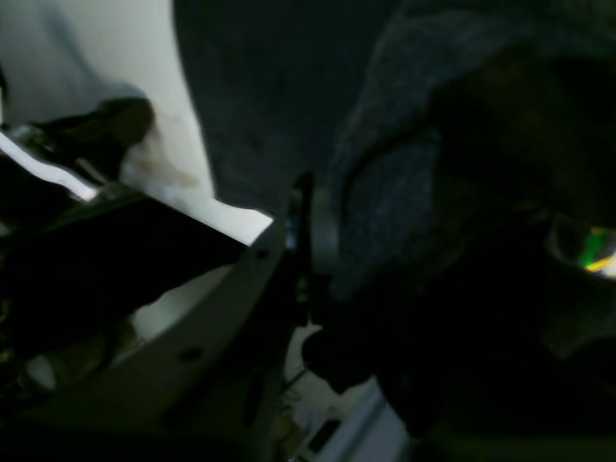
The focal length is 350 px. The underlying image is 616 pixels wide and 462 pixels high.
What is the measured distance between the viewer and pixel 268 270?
0.079 meters

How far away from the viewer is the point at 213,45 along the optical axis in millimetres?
257

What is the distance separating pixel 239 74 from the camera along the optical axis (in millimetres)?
252

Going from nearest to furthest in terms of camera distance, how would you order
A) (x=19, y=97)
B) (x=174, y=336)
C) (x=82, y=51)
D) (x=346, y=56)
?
(x=174, y=336) → (x=346, y=56) → (x=82, y=51) → (x=19, y=97)

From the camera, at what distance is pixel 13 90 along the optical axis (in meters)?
0.571

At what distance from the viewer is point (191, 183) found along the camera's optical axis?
35.2cm

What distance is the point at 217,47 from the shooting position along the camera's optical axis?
255 millimetres

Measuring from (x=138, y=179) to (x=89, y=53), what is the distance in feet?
0.432

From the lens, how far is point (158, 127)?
13.80 inches

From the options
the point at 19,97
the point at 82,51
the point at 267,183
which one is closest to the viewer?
the point at 267,183

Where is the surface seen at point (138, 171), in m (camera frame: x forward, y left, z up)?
(0.416, 0.188, 0.067)

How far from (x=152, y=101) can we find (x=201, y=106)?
0.075m

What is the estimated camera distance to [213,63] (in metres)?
0.263

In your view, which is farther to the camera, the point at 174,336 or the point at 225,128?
the point at 225,128

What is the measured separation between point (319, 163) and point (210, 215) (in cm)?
15.8

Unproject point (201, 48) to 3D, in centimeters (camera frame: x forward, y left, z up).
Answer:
(26.6, 7.6, 13.4)

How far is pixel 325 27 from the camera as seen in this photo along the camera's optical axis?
0.194 meters

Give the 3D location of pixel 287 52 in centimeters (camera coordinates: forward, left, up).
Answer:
(21.7, 1.2, 10.9)

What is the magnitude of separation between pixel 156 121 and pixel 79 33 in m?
0.128

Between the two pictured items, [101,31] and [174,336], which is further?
[101,31]

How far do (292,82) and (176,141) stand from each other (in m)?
0.162

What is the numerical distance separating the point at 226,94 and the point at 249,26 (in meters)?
0.054

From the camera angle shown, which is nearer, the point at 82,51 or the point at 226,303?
the point at 226,303
